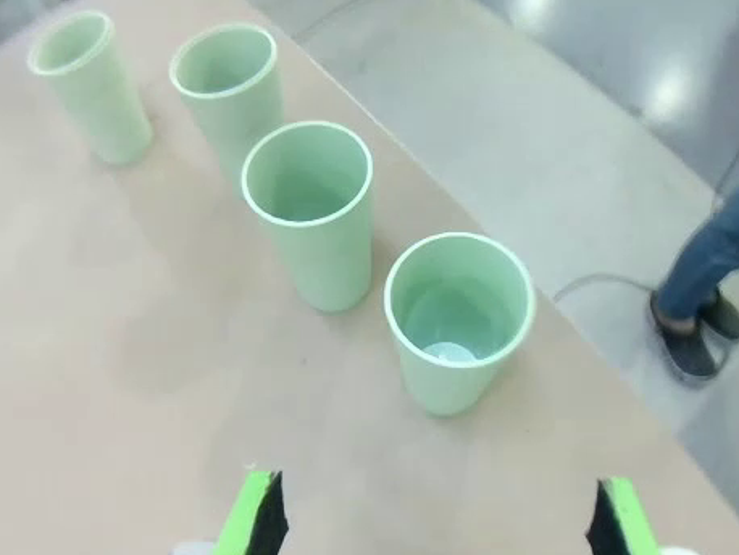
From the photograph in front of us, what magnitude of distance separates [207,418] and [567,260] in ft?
4.170

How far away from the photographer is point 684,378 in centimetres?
132.0

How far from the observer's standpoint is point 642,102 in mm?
1788

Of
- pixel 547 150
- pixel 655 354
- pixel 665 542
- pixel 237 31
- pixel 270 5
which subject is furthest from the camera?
pixel 270 5

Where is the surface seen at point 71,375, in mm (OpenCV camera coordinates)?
(-284, 89, 494)

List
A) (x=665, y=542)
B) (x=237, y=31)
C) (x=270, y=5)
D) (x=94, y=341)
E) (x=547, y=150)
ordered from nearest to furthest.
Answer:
(x=665, y=542) < (x=237, y=31) < (x=94, y=341) < (x=547, y=150) < (x=270, y=5)

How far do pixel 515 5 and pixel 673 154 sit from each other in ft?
2.823

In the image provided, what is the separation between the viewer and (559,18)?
1.999 m

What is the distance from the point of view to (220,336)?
1.646ft

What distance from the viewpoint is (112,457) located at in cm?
45.7

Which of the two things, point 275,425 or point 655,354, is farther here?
point 655,354

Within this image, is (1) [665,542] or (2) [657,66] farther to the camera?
(2) [657,66]

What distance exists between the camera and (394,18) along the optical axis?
6.628ft

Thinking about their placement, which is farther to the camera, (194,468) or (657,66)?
(657,66)

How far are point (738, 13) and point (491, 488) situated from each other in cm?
262.2

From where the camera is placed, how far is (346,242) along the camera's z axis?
0.395 metres

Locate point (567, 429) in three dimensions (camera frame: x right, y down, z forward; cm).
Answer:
(16.2, 12.5, 44.2)

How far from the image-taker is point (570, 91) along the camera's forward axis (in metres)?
1.819

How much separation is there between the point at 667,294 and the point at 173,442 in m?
1.211

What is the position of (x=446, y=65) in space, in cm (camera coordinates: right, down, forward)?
(25.7, -73.5, 188.9)

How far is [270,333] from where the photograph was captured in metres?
0.499

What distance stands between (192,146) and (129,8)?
327mm

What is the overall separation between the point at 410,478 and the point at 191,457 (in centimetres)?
18.5
